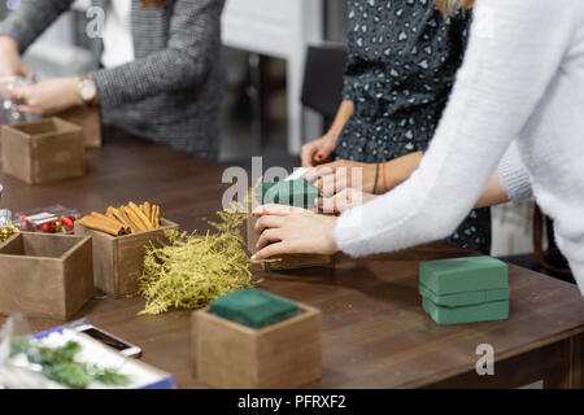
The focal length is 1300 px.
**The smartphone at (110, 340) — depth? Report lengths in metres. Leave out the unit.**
1.58

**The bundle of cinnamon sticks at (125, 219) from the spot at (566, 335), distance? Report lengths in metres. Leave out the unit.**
0.60

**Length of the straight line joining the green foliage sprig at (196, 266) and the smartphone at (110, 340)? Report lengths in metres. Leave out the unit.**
0.16

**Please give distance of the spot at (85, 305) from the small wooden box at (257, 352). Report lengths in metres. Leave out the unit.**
0.36

